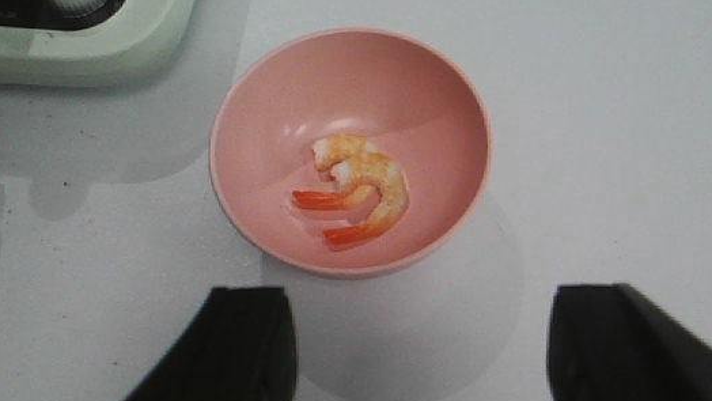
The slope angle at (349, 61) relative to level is 65°.
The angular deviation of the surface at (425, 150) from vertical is 55°.
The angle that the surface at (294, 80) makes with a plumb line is 25°.
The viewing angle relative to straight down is 24°.
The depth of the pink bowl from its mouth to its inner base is 52 mm.
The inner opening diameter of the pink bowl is 127 mm.
